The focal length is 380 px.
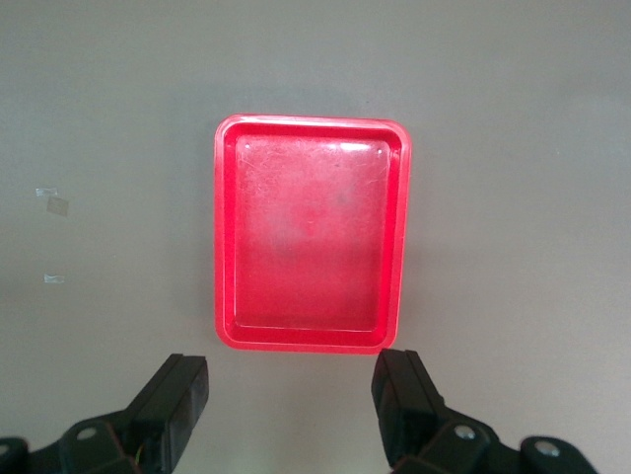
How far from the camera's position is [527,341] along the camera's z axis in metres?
0.585

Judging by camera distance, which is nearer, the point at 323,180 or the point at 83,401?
the point at 323,180

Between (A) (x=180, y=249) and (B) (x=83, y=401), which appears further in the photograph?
(B) (x=83, y=401)

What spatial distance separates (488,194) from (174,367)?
501mm

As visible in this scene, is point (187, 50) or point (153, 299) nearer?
point (187, 50)

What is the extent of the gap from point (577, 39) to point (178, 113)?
1.824ft

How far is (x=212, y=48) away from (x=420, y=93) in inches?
11.52

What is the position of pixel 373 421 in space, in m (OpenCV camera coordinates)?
(0.089, 0.293, 0.610)

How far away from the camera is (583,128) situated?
53.2 centimetres

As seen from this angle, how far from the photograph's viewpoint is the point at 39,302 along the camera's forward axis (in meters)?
0.581

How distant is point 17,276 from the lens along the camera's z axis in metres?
0.574

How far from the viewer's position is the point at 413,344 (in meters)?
0.587

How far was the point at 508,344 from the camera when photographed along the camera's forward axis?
0.586m

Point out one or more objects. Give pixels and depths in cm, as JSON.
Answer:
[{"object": "red tray", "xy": [226, 325], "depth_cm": 55.6}]

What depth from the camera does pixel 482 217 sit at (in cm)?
55.4

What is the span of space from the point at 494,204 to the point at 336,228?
0.231m

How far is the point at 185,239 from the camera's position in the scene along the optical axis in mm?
563

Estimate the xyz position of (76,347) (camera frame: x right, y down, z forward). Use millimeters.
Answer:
(-379, 170, 593)
